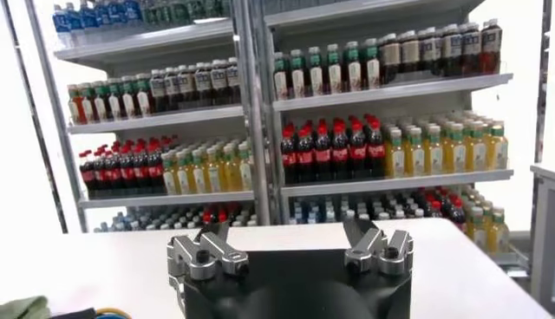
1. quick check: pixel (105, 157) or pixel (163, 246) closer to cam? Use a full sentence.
Pixel (105, 157) and pixel (163, 246) differ in depth, and the closer of them is pixel (163, 246).
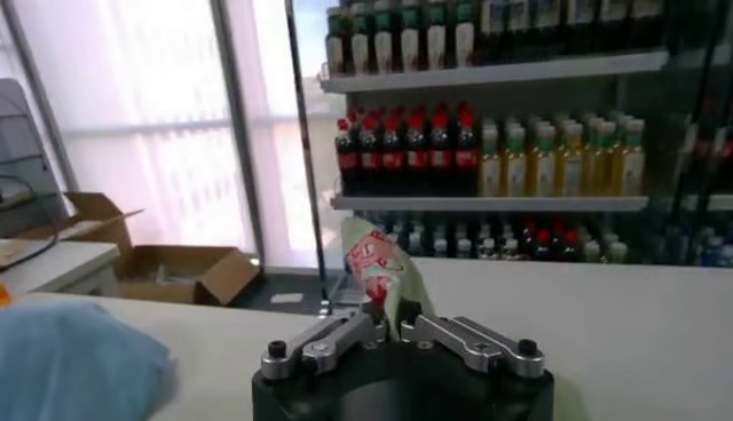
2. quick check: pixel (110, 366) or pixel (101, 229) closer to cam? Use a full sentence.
Pixel (110, 366) and pixel (101, 229) differ in depth, and the closer of them is pixel (110, 366).
